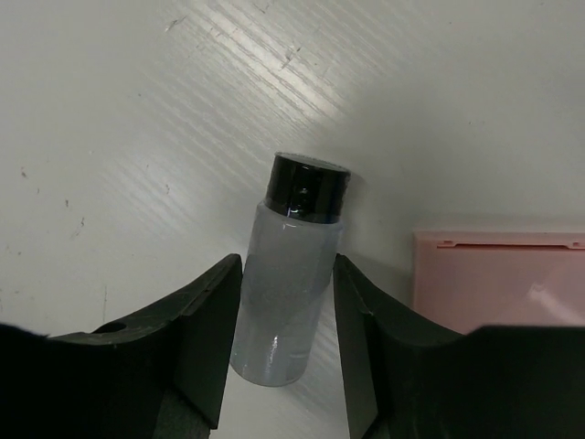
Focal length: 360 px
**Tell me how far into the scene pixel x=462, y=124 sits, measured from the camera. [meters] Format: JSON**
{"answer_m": 0.140}

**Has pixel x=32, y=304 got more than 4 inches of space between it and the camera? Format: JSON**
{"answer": true}

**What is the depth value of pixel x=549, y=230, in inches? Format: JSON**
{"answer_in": 5.7}

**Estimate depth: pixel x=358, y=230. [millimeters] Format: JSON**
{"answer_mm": 155}

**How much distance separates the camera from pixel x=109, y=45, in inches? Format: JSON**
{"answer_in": 5.9}

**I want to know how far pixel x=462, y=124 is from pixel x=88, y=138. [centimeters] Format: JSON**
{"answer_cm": 16.1}

